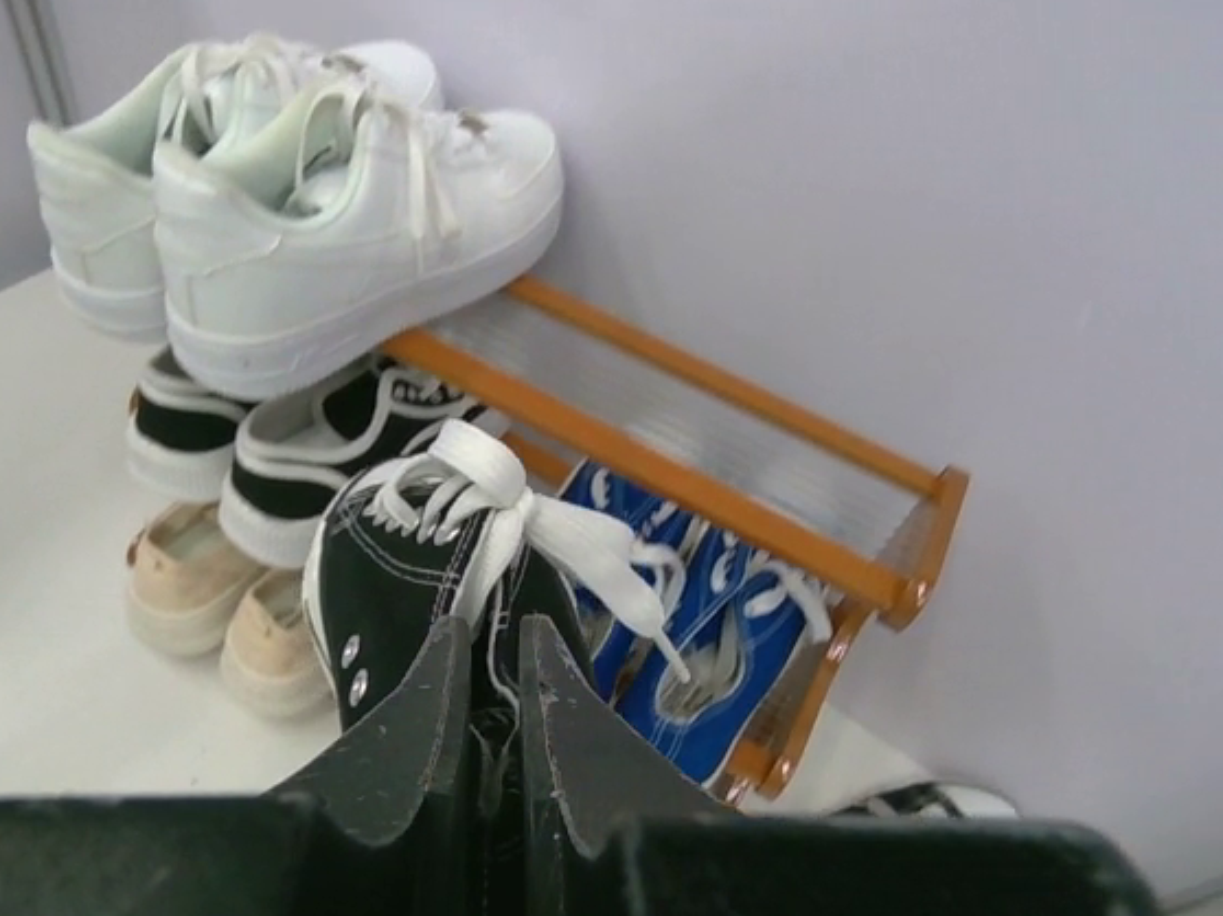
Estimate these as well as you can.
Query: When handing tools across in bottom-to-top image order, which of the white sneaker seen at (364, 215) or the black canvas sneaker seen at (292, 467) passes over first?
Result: the black canvas sneaker
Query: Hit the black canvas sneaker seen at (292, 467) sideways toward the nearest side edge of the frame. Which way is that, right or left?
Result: left
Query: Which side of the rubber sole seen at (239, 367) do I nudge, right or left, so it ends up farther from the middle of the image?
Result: right
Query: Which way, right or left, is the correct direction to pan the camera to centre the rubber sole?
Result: left
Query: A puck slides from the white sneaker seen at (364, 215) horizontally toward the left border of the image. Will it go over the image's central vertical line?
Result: no
